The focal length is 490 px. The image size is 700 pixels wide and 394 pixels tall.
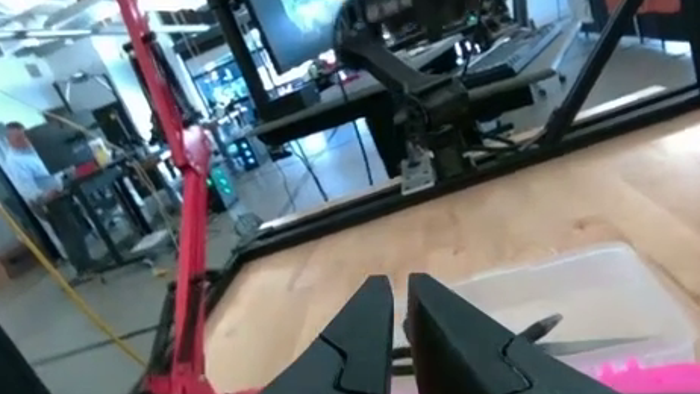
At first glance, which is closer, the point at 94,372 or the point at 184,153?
the point at 184,153

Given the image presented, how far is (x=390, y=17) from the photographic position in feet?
1.652

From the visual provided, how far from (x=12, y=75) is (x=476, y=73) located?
5.003 meters

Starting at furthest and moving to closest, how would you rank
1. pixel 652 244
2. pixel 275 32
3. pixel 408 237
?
pixel 275 32 → pixel 408 237 → pixel 652 244

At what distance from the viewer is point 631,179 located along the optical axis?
544 millimetres

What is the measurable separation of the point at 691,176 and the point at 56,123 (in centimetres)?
489.6

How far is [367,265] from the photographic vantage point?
60.2cm

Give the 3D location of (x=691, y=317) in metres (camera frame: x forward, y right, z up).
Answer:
(0.327, 0.231, -0.081)

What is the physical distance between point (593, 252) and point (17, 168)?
202.47 inches

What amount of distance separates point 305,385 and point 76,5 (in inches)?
215.40

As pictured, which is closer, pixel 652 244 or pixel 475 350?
pixel 475 350

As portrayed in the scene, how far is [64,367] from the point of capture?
9.495 ft

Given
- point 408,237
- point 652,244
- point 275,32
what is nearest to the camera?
point 652,244

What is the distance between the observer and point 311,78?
1.296 metres

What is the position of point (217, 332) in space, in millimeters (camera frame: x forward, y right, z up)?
(590, -160, -164)

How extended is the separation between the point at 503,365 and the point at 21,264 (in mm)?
5794

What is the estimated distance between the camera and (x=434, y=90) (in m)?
0.691

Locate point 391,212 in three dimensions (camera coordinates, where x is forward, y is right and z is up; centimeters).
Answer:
(73.7, 6.3, -2.4)

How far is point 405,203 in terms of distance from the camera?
73.0 centimetres

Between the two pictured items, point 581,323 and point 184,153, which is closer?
point 581,323

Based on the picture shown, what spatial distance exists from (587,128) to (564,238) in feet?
0.904

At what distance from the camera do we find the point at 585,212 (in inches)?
20.27

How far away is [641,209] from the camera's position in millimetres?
474
